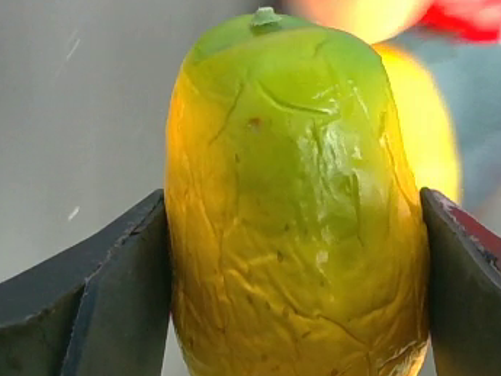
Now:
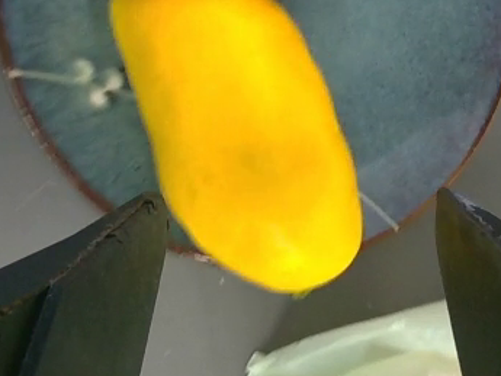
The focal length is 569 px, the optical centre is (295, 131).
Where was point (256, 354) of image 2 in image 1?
hidden
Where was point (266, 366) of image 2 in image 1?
hidden
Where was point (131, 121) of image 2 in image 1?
hidden
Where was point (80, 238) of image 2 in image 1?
on the gripper
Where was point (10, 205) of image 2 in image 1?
hidden
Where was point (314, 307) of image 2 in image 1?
hidden
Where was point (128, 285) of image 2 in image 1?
on the gripper
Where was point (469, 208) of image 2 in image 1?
on the gripper
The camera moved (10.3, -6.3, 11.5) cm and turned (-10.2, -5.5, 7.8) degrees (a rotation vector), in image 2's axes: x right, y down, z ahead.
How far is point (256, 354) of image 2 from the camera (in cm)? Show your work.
Match in image 1: hidden, so can't triangulate
Depth by eye ≈ 25.6 cm
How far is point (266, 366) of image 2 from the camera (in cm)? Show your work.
Match in image 1: hidden, so can't triangulate
Depth by eye ≈ 25.7 cm
